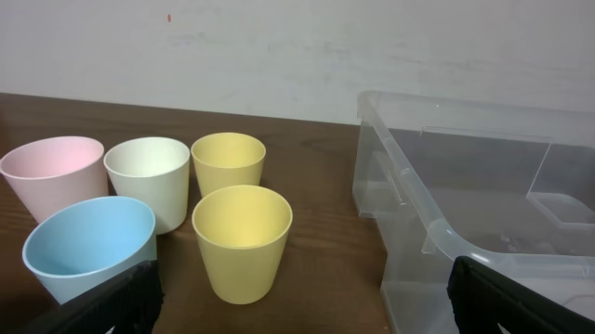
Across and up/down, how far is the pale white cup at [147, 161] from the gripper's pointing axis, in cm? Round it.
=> 16 cm left, 7 cm down
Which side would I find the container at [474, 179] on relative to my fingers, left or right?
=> right
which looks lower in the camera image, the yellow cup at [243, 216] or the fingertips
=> the fingertips
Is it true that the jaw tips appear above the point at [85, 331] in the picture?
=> yes
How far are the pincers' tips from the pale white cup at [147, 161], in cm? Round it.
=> about 28 cm
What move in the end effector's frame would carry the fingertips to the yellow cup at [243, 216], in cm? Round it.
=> 5 cm left, 9 cm down, 16 cm forward
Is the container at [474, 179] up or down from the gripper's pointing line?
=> down
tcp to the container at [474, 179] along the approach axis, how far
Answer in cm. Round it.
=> about 32 cm
